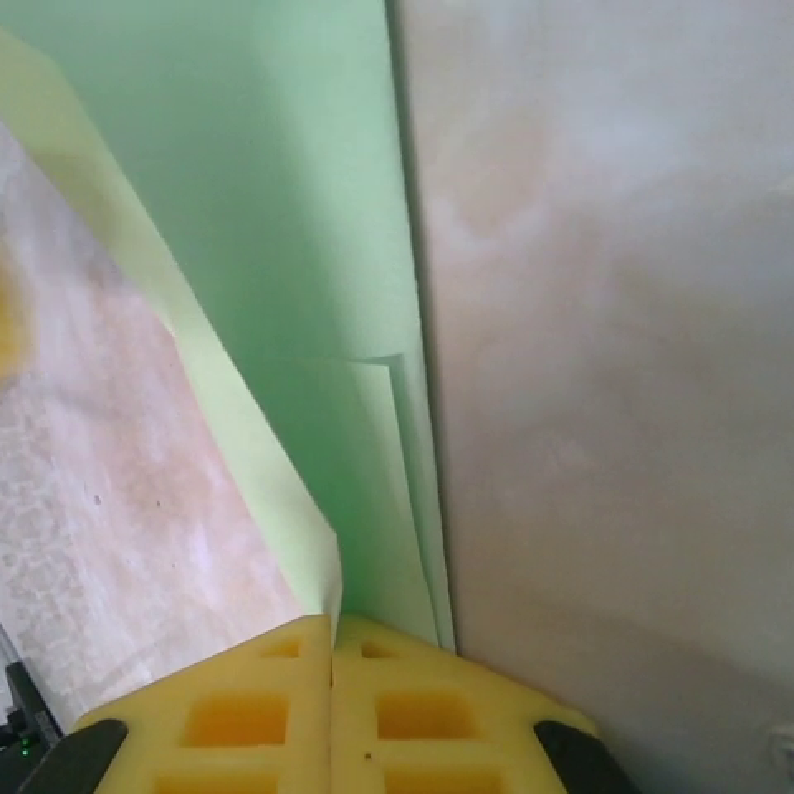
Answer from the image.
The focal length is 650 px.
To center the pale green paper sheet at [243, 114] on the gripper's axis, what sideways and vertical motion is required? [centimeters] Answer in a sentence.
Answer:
Aligning the claw with the pale green paper sheet at [243, 114] in gripper coordinates takes 1.2 centimeters to the left and 7.0 centimeters up.
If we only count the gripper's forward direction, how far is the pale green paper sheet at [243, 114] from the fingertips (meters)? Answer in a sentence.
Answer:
Counting only the direction the gripper points, the pale green paper sheet at [243, 114] is ahead of the jaw tips by 0.026 meters.
